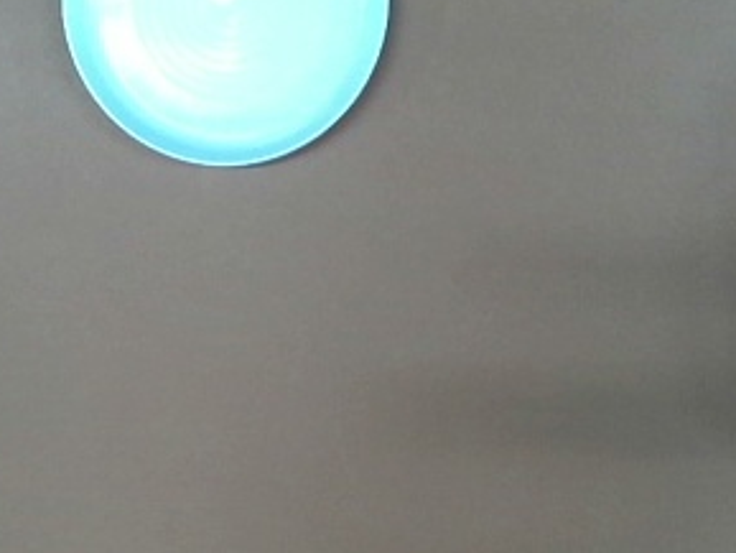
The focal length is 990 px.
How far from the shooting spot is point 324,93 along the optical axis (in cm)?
56.9

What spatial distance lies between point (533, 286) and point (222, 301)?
186 millimetres

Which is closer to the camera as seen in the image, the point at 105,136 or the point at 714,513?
the point at 105,136

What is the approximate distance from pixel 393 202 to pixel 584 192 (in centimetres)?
11.2

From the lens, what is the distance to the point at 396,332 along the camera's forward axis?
599 mm

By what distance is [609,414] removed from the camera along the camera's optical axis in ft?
2.00

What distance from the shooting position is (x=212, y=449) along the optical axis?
0.61m

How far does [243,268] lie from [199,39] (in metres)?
0.14

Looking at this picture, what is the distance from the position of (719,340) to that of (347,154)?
0.814ft

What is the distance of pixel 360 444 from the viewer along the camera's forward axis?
1.996ft

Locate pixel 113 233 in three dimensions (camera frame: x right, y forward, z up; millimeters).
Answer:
(-154, 586, 26)

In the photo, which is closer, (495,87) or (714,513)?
(495,87)

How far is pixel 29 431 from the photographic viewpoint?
0.60 metres

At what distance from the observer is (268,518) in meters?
0.61

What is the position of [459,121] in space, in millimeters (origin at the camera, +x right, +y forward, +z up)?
(52, 582, 90)

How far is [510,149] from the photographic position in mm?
585

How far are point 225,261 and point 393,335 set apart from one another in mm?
111

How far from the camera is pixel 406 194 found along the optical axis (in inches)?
23.12

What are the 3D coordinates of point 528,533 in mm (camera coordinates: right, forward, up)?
(98, 619, -159)

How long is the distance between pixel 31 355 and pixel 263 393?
0.477 feet
